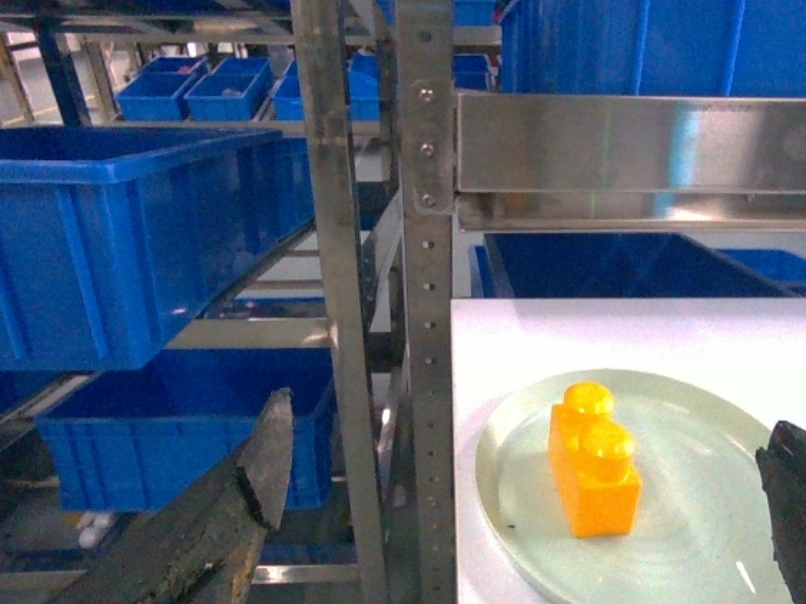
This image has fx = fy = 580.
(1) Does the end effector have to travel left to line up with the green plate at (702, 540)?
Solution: no
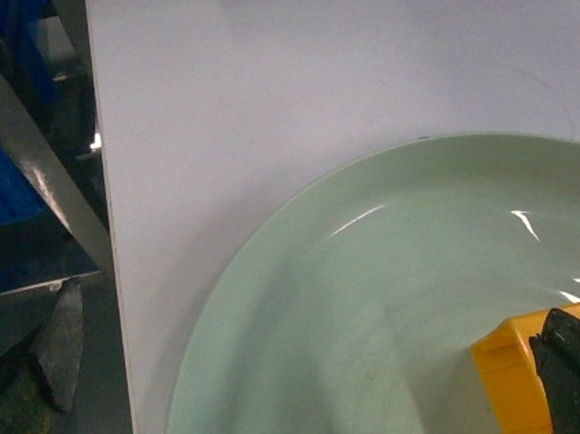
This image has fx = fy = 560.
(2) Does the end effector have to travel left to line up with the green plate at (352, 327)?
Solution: no
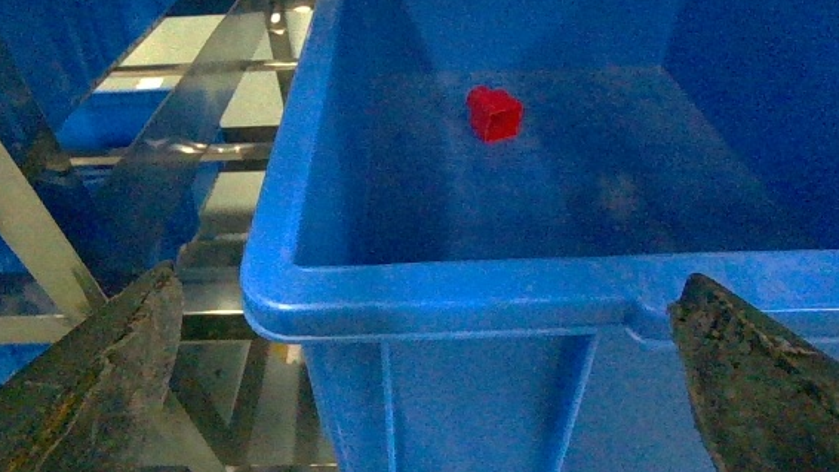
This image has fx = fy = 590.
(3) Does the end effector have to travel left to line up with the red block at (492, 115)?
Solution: no
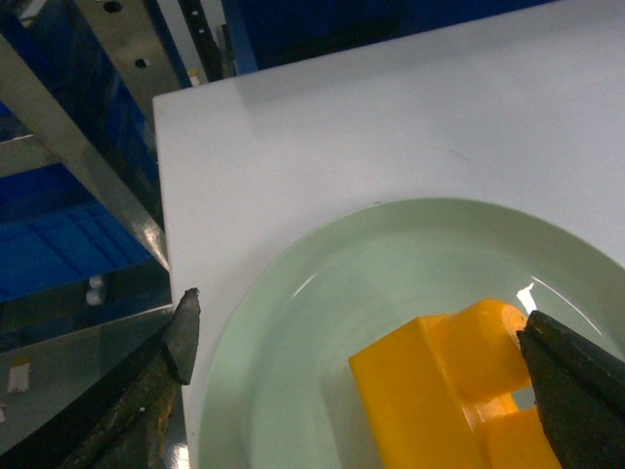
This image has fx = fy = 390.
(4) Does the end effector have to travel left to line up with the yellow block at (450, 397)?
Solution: no
